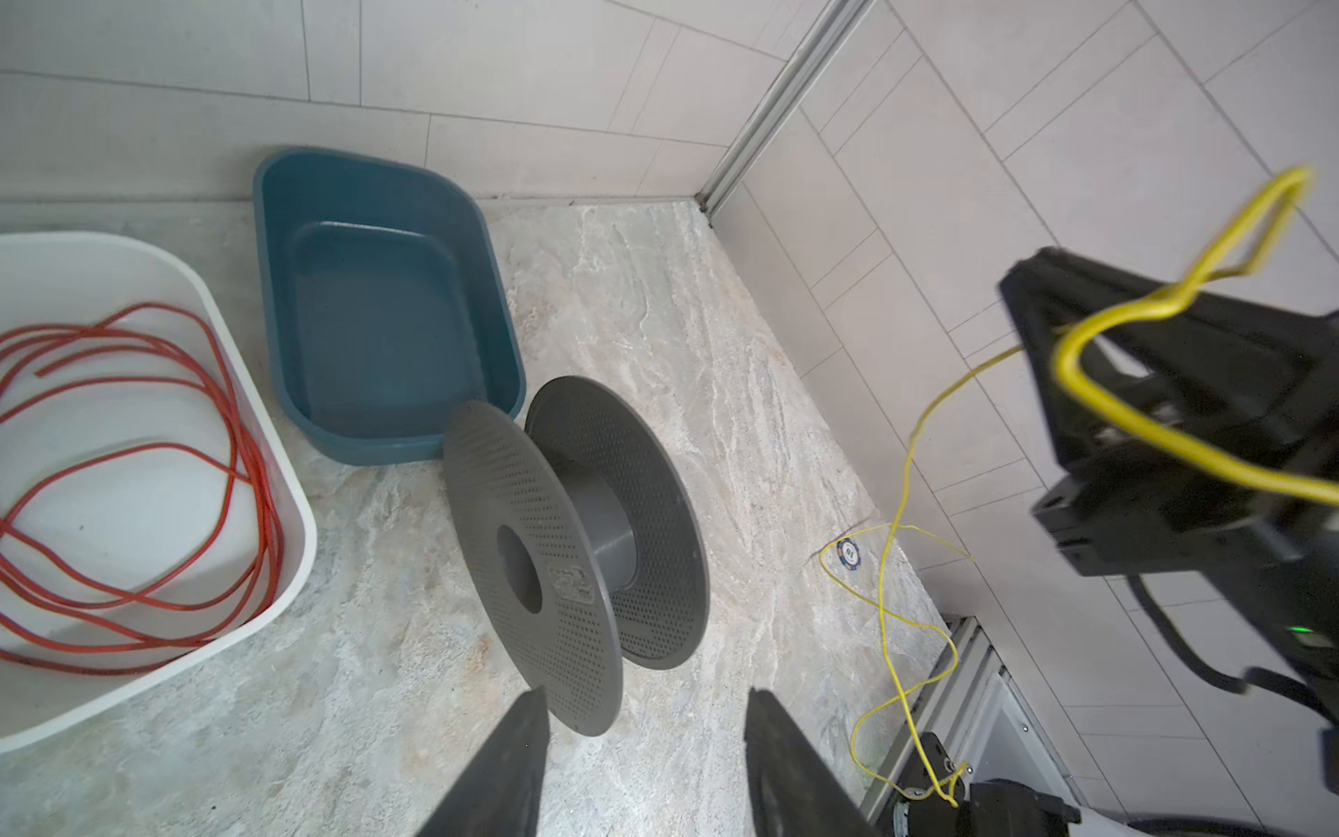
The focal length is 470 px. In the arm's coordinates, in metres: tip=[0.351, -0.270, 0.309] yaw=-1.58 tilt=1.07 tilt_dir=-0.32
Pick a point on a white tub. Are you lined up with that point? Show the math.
White tub: pixel (130, 406)
Going straight down, the gripper lands at: (428, 734)
Offset right in the image ~ -0.219 m
Offset up in the image ~ 0.172 m
Image right, in the arm's axes = (cos(yaw), sin(yaw)) = (cos(-1.58), sin(-1.58)) = (-0.009, -1.000)
Image up, in the arm's axes = (-sin(yaw), cos(yaw)) = (1.000, -0.009)
Move = offset right * image right + offset up * image up = -0.219 * (-0.009, -1.000) + 0.172 * (1.000, -0.009) = (0.174, 0.217) m
New position = tip + move = (0.351, -0.270) + (0.174, 0.217) = (0.525, -0.053) m
Distance to move = sqrt(0.174**2 + 0.217**2) = 0.278 m
Lined up (within 0.02 m)? 0.278 >= 0.02, so no
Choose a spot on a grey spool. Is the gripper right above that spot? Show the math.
Grey spool: pixel (572, 550)
Going straight down, the gripper lands at: (428, 734)
Offset right in the image ~ 0.022 m
Offset up in the image ~ 0.067 m
Image right, in the arm's axes = (cos(yaw), sin(yaw)) = (cos(-1.58), sin(-1.58)) = (-0.009, -1.000)
Image up, in the arm's axes = (-sin(yaw), cos(yaw)) = (1.000, -0.009)
Move = offset right * image right + offset up * image up = 0.022 * (-0.009, -1.000) + 0.067 * (1.000, -0.009) = (0.067, -0.023) m
New position = tip + move = (0.351, -0.270) + (0.067, -0.023) = (0.418, -0.293) m
Distance to move = sqrt(0.067**2 + (-0.023)**2) = 0.071 m
Lined up (within 0.02 m)? 0.071 >= 0.02, so no
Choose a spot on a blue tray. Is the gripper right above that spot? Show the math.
Blue tray: pixel (384, 304)
Going straight down, the gripper lands at: (428, 734)
Offset right in the image ~ -0.105 m
Offset up in the image ~ 0.309 m
Image right, in the arm's axes = (cos(yaw), sin(yaw)) = (cos(-1.58), sin(-1.58)) = (-0.009, -1.000)
Image up, in the arm's axes = (-sin(yaw), cos(yaw)) = (1.000, -0.009)
Move = offset right * image right + offset up * image up = -0.105 * (-0.009, -1.000) + 0.309 * (1.000, -0.009) = (0.310, 0.102) m
New position = tip + move = (0.351, -0.270) + (0.310, 0.102) = (0.661, -0.168) m
Distance to move = sqrt(0.310**2 + 0.102**2) = 0.326 m
Lined up (within 0.02 m)? 0.326 >= 0.02, so no
